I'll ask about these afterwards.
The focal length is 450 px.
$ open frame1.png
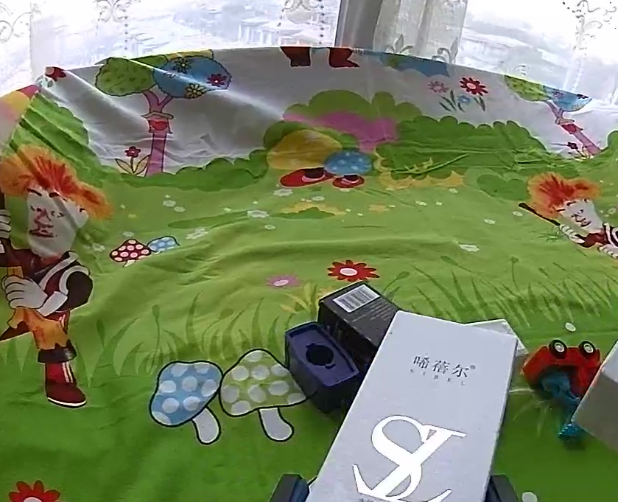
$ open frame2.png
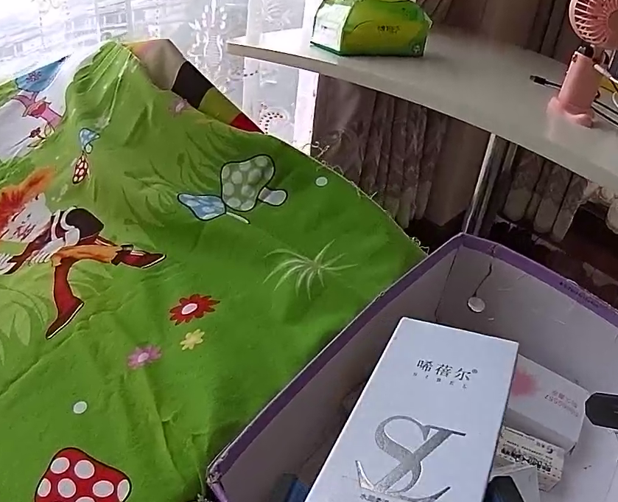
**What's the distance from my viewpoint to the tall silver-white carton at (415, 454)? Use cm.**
That's 10.1 cm.

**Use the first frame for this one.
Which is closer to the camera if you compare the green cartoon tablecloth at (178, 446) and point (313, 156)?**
the green cartoon tablecloth at (178, 446)

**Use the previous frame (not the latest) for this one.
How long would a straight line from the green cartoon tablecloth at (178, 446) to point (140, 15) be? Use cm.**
Around 55.6 cm.

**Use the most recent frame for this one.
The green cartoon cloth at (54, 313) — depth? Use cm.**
32.2 cm.

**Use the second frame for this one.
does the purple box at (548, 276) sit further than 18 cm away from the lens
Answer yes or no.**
yes

